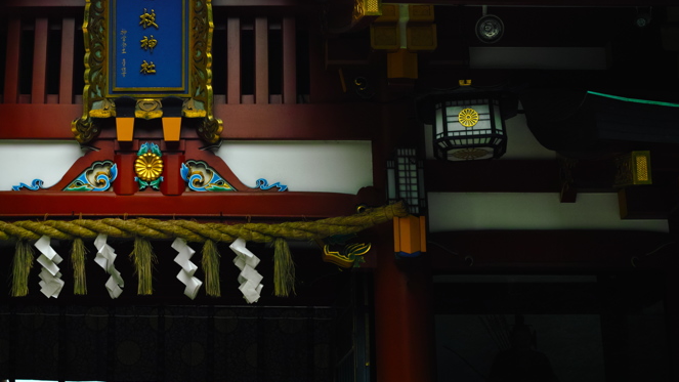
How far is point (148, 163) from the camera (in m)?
10.661
